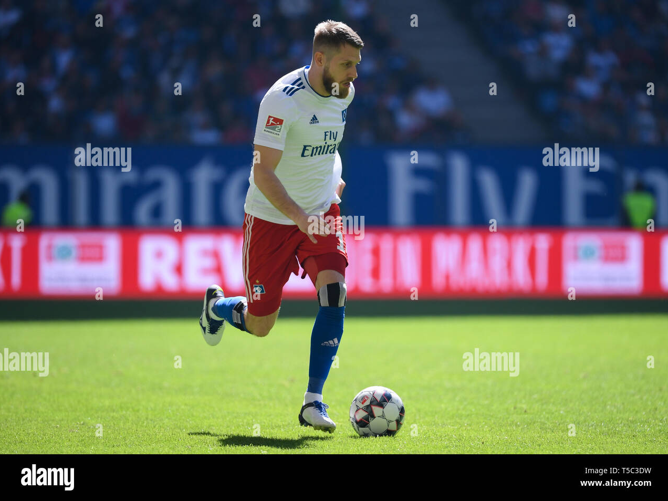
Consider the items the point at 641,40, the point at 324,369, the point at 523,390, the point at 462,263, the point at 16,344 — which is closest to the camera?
the point at 324,369

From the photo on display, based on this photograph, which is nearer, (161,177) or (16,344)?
(16,344)

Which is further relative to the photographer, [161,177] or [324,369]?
[161,177]

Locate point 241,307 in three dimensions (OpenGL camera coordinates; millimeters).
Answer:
(-665, -411, -6240)

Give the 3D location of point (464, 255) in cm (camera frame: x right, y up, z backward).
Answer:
(212, -8, -1401)

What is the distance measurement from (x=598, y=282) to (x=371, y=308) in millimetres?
3726

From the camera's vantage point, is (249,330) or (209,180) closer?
(249,330)

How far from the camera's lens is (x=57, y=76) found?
18.3 metres

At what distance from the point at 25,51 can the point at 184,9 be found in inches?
140

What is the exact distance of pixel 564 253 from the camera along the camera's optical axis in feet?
46.1

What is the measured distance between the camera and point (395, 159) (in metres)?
16.9

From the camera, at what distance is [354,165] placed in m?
16.9

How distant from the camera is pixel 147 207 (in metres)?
16.9

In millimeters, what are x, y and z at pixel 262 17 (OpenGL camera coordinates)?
(-1618, 5296, -19660)

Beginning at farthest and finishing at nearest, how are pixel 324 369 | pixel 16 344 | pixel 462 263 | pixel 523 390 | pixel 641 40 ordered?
1. pixel 641 40
2. pixel 462 263
3. pixel 16 344
4. pixel 523 390
5. pixel 324 369

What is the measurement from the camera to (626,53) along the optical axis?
20046 mm

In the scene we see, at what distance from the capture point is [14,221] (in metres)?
16.0

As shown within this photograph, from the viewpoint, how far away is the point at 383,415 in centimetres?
535

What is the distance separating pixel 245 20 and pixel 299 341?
11236 millimetres

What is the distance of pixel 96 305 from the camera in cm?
1419

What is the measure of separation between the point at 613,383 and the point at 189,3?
15007 mm

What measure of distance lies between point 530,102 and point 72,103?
401 inches

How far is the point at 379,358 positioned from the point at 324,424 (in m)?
3.60
